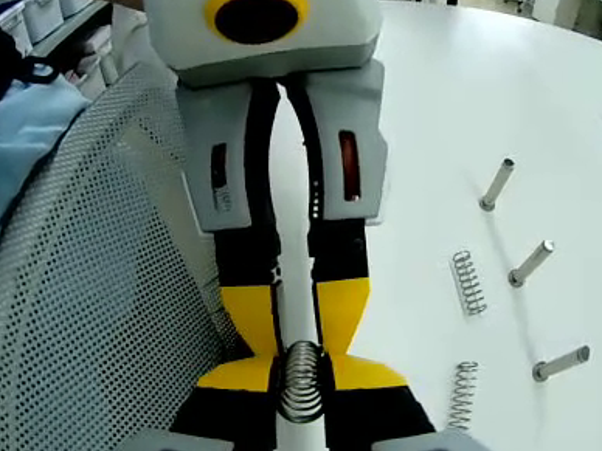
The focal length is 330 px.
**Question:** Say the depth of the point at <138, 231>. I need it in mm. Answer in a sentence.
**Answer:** The camera sees the point at <138, 231> at a depth of 210 millimetres.

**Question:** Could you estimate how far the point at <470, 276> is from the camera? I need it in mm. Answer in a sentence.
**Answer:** The range from the camera to the point at <470, 276> is 244 millimetres.

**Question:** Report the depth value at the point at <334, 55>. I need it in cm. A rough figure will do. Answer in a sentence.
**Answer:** The camera is separated from the point at <334, 55> by 10 centimetres.

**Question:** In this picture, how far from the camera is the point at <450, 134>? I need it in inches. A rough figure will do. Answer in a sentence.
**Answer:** The point at <450, 134> lies at roughly 13 inches from the camera.

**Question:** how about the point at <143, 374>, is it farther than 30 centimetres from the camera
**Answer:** No.

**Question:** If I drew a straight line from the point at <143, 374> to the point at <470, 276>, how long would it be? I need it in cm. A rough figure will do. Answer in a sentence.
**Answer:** The point at <470, 276> lies at a distance from the point at <143, 374> of about 26 centimetres.

